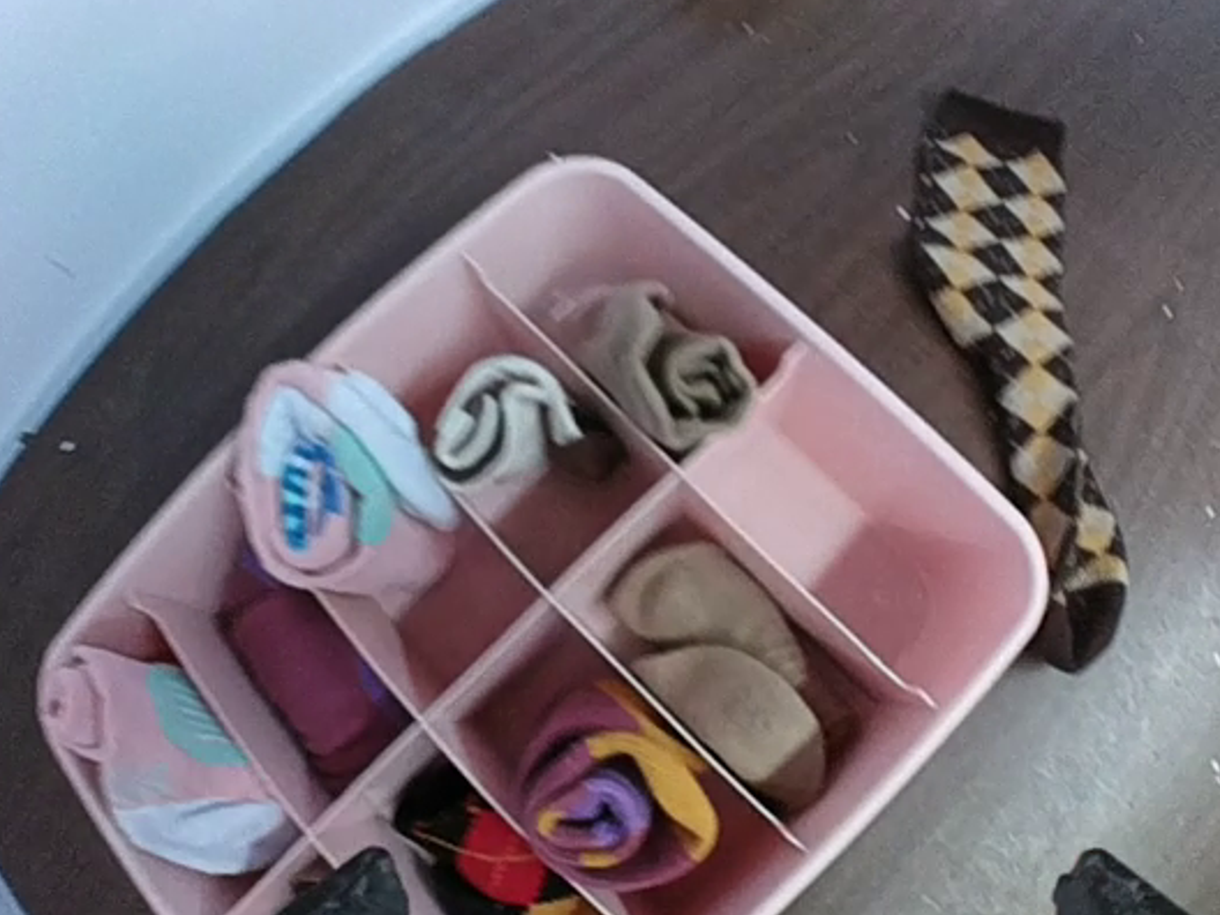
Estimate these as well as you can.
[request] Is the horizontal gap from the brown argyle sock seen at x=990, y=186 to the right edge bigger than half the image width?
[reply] No.
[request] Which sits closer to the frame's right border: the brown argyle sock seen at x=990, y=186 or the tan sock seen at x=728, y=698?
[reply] The brown argyle sock.
